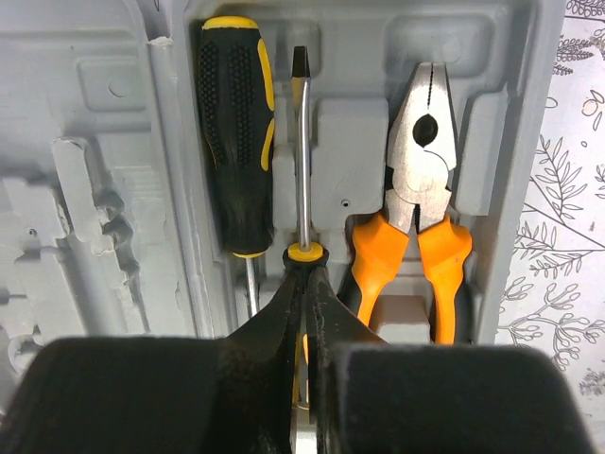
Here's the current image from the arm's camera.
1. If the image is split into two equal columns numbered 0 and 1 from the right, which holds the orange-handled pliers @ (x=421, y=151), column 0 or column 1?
Column 0.
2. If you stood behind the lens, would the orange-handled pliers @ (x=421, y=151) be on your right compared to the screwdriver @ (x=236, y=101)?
Yes.
